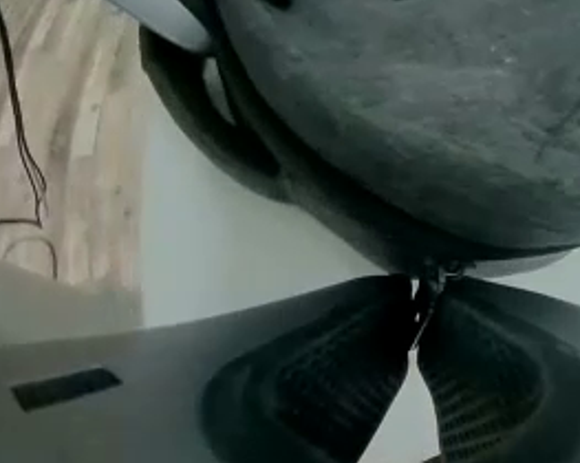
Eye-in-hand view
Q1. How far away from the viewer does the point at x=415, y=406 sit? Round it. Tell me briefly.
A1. Estimated at 5 inches.

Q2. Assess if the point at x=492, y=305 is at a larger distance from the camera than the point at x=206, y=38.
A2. no

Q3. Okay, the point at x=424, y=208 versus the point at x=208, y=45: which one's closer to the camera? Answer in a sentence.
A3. The point at x=424, y=208 is closer to the camera.

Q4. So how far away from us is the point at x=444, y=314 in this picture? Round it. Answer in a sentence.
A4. The camera is 4 inches from the point at x=444, y=314.

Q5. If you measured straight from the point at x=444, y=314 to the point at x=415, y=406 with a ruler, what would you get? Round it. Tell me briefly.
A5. Straight line: 2 inches.

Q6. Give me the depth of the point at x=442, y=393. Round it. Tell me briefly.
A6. Somewhere near 4 inches.

